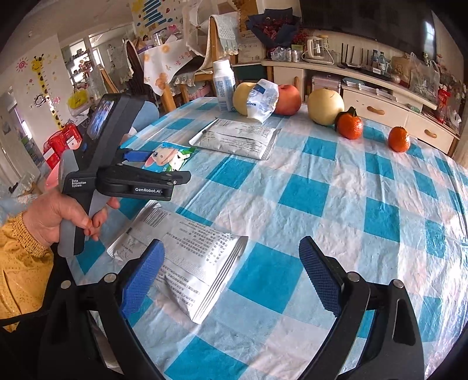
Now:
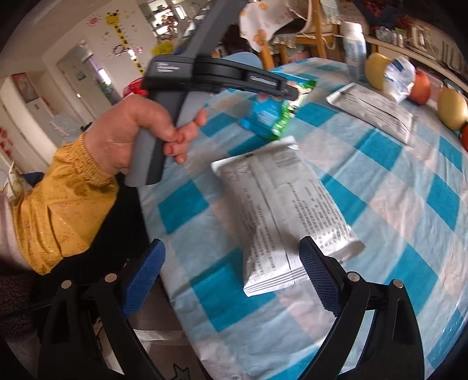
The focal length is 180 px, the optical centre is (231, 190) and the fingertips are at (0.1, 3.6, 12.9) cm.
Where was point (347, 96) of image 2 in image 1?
[207, 134]
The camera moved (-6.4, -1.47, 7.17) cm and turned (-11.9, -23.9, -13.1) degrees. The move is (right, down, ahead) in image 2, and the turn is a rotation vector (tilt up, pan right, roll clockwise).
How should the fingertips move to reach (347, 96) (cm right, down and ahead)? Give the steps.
In image 1: (207, 134)
Lens distortion: too large to triangulate
Estimated depth ≈ 20.0 cm
Right of the camera ≈ 17.5 cm
Down from the camera ≈ -14.1 cm
Offset = (right, down, depth) - fingertips = (17.5, -14.1, 20.0) - (0.1, 3.6, 12.9) = (17.4, -17.7, 7.1) cm
Would the fingertips close on that exact spot? no
